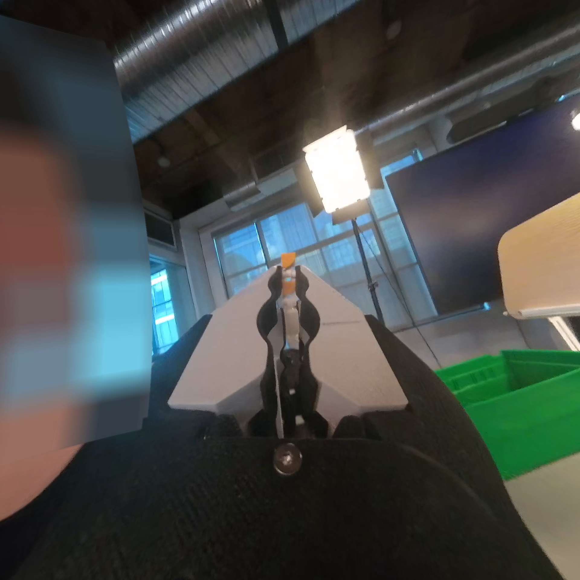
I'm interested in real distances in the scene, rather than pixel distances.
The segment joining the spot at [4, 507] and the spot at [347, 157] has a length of 1.17 meters.
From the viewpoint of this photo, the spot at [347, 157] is 1.01 meters away.
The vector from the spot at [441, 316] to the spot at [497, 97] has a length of 2.40 meters.
